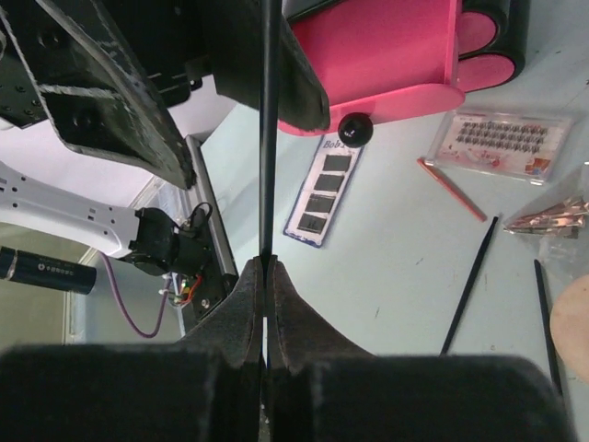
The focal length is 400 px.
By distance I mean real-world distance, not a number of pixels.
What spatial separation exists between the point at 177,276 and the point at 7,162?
1.372ft

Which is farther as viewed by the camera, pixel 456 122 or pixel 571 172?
pixel 456 122

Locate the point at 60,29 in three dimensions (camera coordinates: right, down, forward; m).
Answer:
(-0.084, -0.069, 0.136)

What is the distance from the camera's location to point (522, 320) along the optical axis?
0.344 meters

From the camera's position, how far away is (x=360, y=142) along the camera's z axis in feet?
1.149

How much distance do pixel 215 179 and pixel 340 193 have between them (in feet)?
0.962

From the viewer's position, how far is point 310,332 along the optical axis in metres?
0.081

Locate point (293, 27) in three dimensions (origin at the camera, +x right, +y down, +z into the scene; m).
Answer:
(-0.002, -0.198, 0.404)

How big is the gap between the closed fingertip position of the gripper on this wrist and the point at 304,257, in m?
0.378

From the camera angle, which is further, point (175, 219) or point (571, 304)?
point (175, 219)

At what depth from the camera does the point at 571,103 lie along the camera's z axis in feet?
1.221

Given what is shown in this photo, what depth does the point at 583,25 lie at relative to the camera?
0.387 m

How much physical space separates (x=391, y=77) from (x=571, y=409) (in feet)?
0.970

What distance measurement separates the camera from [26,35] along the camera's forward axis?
130 mm

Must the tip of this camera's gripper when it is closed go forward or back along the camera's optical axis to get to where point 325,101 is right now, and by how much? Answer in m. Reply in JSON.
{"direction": "back", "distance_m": 0.020}

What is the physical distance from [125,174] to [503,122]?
740 millimetres

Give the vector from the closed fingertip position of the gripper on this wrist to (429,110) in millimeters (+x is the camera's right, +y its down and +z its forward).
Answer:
(120, -107, 179)

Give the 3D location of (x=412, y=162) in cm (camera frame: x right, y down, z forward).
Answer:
(13.4, -6.7, 46.2)

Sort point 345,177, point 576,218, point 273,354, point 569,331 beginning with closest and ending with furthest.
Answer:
point 273,354 < point 569,331 < point 576,218 < point 345,177

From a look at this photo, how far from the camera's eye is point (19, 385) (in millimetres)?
30

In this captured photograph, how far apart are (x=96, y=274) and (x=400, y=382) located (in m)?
1.034

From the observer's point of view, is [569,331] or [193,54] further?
[569,331]

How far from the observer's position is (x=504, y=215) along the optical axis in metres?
0.380

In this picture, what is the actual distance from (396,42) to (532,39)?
0.165 meters

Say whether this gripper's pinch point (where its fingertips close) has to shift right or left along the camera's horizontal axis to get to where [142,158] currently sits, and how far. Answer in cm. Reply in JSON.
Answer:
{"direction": "left", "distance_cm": 4.3}

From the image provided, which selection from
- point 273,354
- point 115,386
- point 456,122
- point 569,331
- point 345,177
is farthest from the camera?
point 345,177

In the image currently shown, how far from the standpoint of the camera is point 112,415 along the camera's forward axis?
0.029 metres
